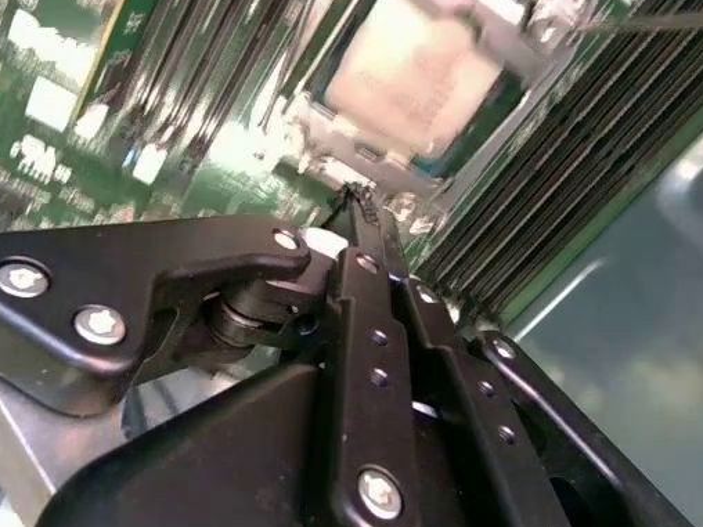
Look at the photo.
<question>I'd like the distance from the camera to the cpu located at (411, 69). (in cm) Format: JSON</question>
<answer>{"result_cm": 16.6}</answer>
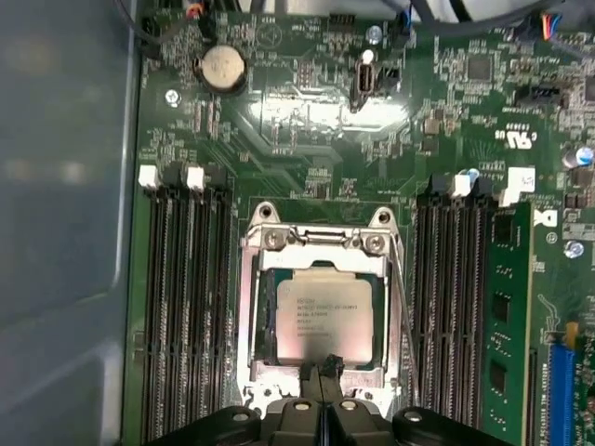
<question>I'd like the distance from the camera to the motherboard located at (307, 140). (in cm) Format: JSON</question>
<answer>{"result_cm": 17.7}</answer>
